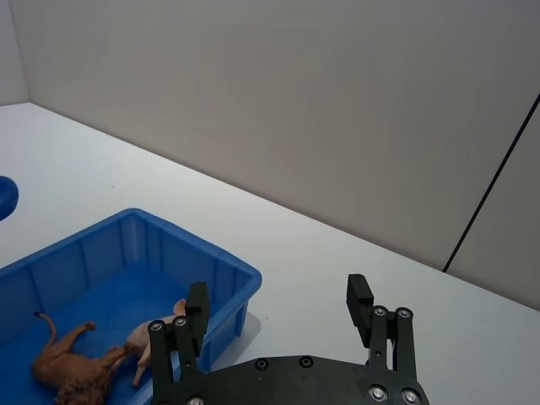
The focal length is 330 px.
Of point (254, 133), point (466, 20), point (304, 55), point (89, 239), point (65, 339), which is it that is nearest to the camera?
point (65, 339)

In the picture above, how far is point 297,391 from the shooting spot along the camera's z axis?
0.10m

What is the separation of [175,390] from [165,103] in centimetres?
57.2

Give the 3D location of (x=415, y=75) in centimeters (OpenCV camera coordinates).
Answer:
(17.4, -15.1, 39.0)

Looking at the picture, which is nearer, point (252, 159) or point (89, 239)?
point (89, 239)

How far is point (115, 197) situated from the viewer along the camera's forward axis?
1.666 ft

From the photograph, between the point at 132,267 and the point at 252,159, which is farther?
the point at 252,159

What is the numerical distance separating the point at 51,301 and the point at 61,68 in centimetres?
60.5

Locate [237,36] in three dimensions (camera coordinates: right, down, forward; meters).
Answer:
(-0.045, -0.243, 0.483)

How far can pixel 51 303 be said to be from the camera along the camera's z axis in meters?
0.31

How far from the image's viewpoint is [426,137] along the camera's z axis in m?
0.41

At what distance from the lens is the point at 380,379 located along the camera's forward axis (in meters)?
0.10

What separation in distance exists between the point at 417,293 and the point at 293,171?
245 millimetres

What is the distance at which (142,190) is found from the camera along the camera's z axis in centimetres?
53.4

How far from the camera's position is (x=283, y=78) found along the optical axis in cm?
47.2

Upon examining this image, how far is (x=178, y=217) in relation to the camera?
0.49 meters

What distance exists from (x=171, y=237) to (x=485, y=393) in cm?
33.6

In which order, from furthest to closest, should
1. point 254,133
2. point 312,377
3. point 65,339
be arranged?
point 254,133 → point 65,339 → point 312,377

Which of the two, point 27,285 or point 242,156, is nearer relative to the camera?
point 27,285

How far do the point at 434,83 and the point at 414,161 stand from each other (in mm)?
96

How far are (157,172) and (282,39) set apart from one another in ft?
1.02

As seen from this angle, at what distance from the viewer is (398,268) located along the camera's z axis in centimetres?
45.3

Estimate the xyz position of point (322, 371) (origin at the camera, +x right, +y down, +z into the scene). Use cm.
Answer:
(1.7, 5.4, 10.6)
